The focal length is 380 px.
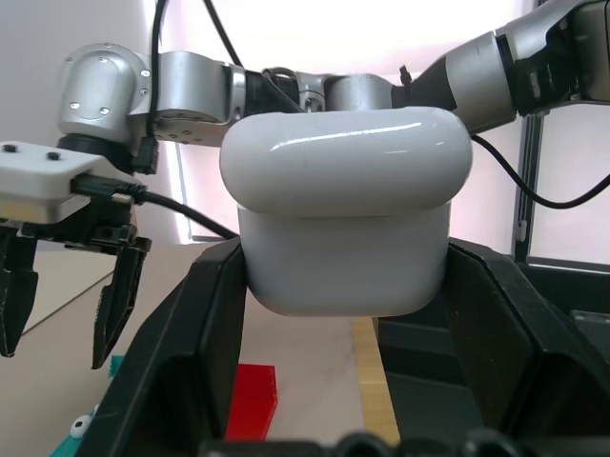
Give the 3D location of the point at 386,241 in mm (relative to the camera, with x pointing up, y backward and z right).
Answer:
(-3, -85, 18)

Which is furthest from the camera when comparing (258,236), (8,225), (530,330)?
(8,225)

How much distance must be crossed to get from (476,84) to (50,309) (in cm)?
55.5

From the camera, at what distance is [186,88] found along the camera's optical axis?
0.26 meters

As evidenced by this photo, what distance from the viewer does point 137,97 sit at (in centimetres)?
25.8

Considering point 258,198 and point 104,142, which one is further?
point 104,142

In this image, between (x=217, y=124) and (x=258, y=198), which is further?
(x=217, y=124)

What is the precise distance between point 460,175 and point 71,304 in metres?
0.57

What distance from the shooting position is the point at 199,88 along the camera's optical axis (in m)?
0.26

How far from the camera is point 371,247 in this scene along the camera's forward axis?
0.283 ft

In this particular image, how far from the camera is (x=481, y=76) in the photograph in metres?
0.26

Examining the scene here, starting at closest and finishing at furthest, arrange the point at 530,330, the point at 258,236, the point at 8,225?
the point at 530,330
the point at 258,236
the point at 8,225

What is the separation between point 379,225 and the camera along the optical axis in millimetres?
84

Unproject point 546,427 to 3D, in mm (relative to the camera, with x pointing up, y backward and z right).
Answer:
(-34, -63, 41)

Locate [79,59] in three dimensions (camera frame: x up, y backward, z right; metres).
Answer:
(0.114, -0.245, -0.152)

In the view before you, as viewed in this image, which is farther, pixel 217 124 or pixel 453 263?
pixel 217 124

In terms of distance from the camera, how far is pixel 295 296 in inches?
3.62

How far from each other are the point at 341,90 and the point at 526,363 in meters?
0.28

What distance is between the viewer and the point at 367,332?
1.298ft

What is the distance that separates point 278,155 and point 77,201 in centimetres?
16.7

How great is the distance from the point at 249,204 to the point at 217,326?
0.085 ft

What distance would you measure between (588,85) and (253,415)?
32.8 centimetres

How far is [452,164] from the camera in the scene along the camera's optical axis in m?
0.07
